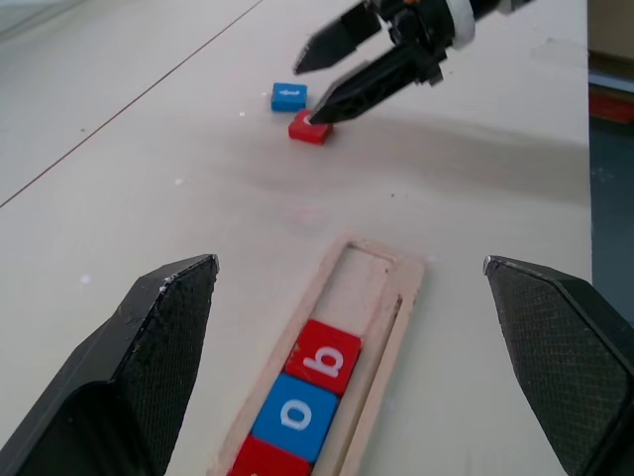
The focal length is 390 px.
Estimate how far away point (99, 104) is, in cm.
34.2
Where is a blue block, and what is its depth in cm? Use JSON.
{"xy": [288, 96], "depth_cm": 33.7}
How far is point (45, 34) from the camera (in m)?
0.421
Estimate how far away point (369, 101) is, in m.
0.271
